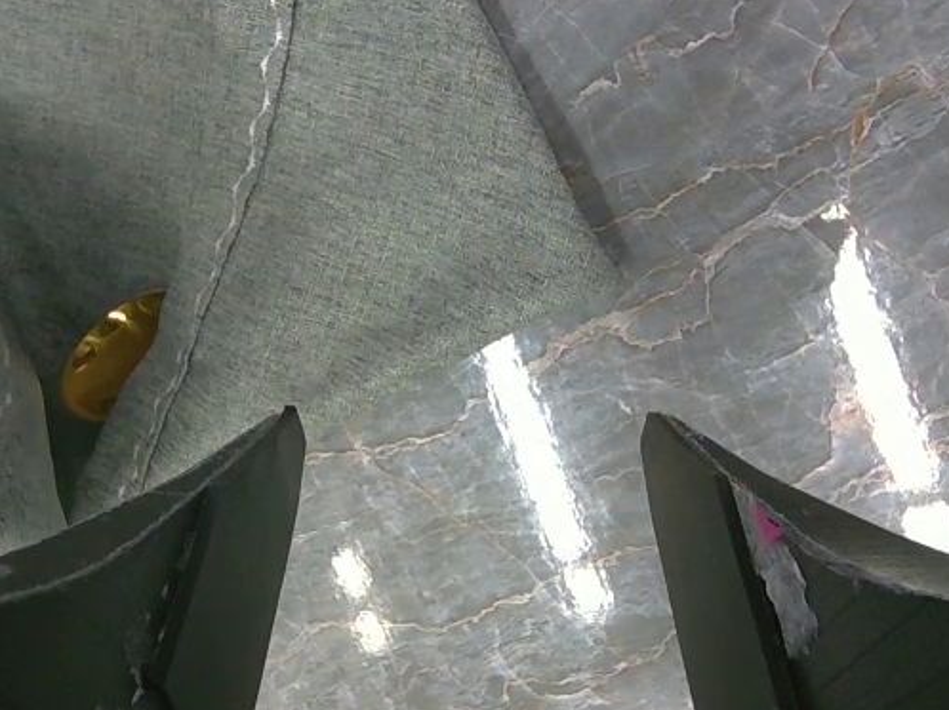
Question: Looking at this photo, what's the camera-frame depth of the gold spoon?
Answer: around 288mm

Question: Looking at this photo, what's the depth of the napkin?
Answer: around 267mm

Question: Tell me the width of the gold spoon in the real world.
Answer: around 23mm

